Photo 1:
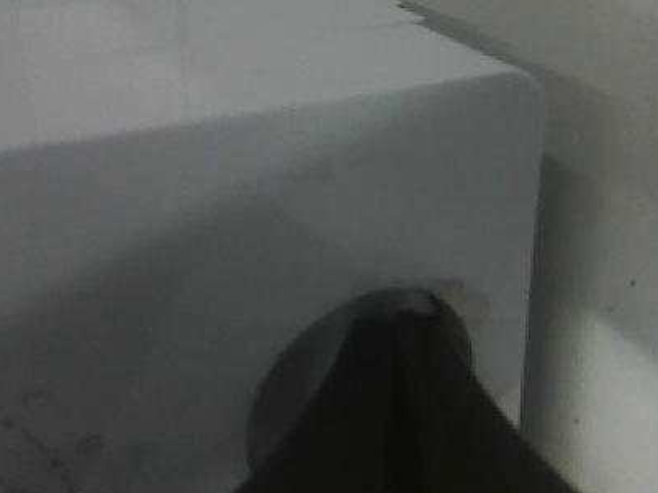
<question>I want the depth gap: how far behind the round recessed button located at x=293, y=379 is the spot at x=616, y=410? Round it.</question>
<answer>3 cm</answer>
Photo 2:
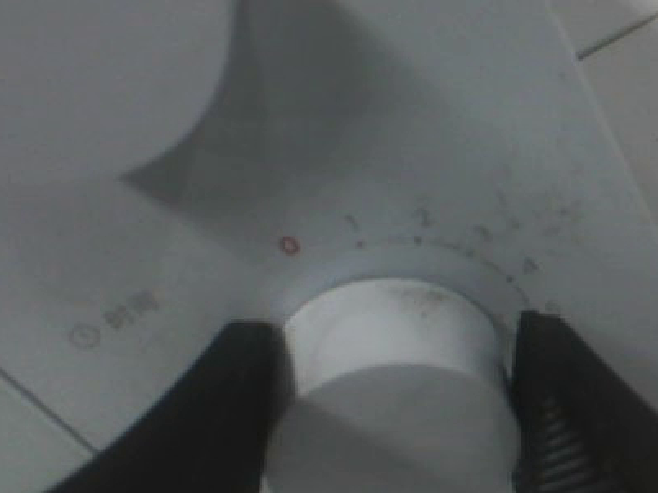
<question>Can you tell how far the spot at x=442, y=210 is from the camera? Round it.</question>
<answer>11 cm</answer>
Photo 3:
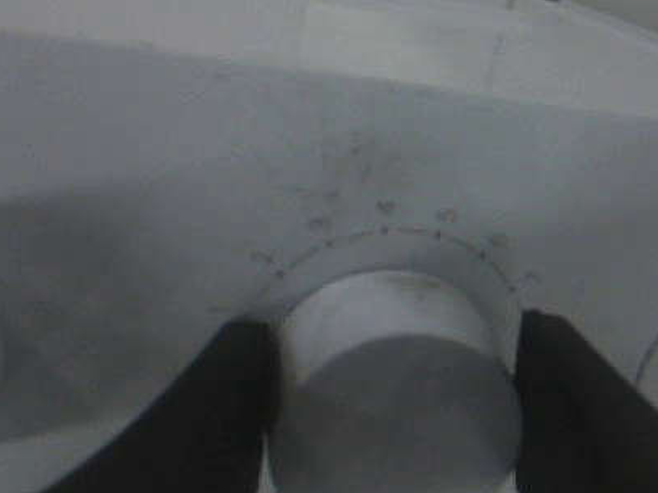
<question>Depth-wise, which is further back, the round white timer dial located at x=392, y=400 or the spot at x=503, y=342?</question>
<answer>the spot at x=503, y=342</answer>
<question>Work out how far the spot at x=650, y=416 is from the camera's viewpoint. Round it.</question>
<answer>9 cm</answer>
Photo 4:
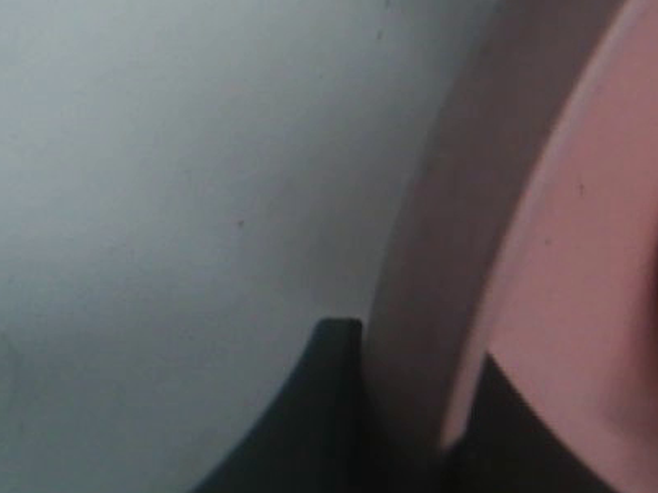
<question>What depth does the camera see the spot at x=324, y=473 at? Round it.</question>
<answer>8 cm</answer>
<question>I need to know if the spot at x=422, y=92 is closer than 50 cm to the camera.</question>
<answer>yep</answer>
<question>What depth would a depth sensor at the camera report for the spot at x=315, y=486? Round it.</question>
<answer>8 cm</answer>
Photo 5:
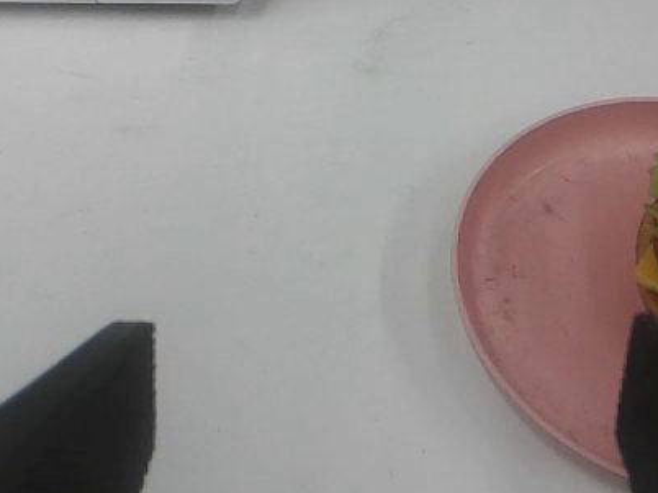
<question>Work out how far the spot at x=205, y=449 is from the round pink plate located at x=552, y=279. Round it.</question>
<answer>18 cm</answer>
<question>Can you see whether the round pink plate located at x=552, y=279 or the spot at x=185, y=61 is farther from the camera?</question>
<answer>the spot at x=185, y=61</answer>
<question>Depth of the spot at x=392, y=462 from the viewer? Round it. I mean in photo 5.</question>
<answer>36 cm</answer>
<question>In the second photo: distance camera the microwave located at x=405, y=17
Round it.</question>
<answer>10 cm</answer>
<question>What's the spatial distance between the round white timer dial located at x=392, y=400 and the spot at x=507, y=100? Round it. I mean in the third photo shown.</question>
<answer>5 cm</answer>
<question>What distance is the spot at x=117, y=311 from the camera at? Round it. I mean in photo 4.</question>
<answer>22 cm</answer>
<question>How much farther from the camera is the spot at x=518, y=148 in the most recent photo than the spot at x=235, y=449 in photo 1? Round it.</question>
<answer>30 cm</answer>
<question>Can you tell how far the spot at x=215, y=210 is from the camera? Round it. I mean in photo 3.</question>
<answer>12 cm</answer>
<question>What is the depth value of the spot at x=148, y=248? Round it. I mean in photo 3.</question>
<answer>12 cm</answer>
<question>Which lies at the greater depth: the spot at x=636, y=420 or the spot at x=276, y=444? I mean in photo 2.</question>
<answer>the spot at x=276, y=444</answer>
